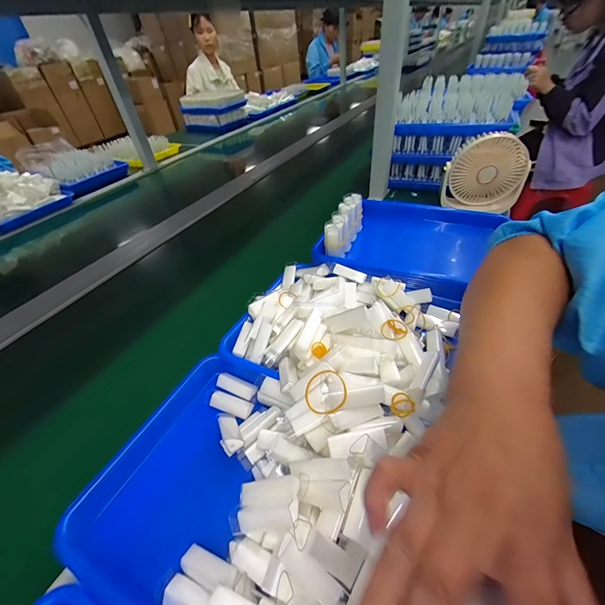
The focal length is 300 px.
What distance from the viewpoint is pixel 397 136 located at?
2.515 ft

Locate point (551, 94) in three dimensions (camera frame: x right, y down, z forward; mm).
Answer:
(1140, -952, 1358)

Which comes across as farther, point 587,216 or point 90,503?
point 90,503

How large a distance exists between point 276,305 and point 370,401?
0.196 m

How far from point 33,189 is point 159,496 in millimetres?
1053

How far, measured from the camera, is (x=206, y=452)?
397 mm

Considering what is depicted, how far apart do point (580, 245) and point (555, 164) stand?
1.591m

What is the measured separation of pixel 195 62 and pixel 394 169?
1680 mm

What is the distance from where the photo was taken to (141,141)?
1.089 m

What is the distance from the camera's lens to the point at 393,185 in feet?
2.698

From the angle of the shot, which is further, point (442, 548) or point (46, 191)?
point (46, 191)

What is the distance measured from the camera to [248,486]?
0.278m

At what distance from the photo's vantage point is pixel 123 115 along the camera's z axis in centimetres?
102.8

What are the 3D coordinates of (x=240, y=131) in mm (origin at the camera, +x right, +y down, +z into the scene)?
(-330, -913, 1582)

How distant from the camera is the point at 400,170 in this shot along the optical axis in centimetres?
83.0

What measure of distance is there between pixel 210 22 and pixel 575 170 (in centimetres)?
199.4

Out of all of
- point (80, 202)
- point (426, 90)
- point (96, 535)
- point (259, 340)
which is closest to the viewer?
point (96, 535)

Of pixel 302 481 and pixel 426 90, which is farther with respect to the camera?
pixel 426 90

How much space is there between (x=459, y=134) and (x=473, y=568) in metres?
0.831

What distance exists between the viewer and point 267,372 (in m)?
0.388

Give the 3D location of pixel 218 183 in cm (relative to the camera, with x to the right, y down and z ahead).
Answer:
(-62.7, -88.6, 221.6)

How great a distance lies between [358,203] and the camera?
57.2 cm

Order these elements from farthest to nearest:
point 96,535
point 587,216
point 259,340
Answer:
1. point 259,340
2. point 96,535
3. point 587,216
